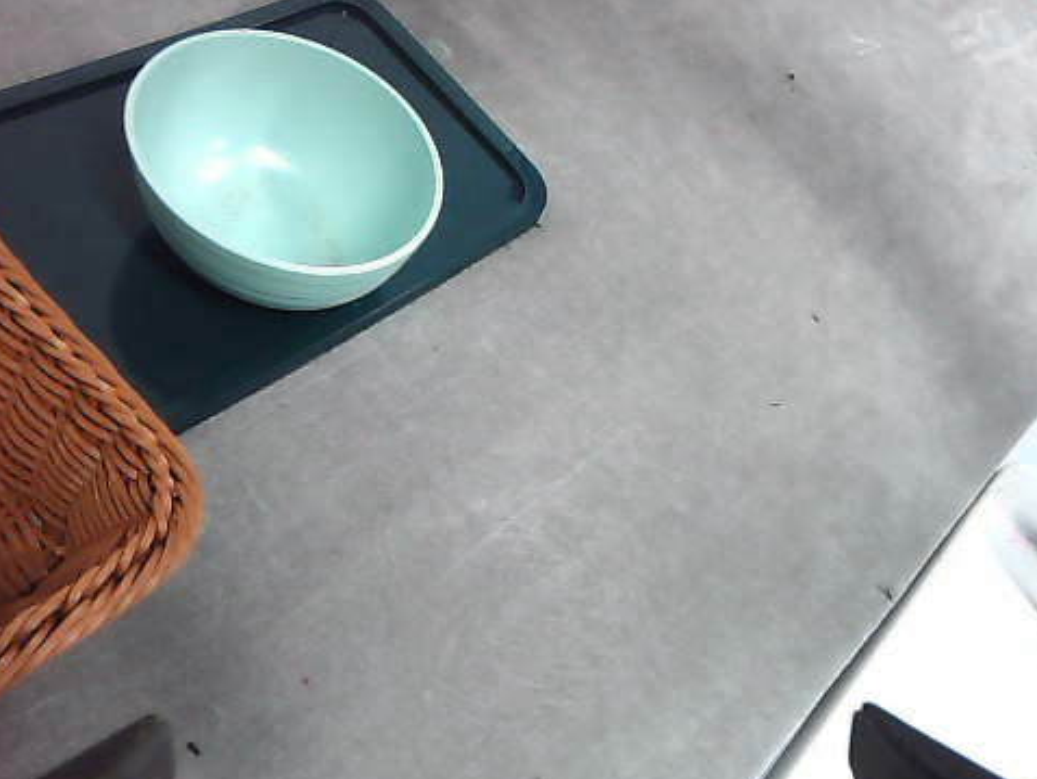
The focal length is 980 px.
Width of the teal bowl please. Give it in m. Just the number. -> 0.12
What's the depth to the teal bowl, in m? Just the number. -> 0.43
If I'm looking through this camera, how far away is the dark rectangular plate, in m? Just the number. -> 0.48
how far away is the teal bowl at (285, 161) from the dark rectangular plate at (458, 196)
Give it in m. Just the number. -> 0.09
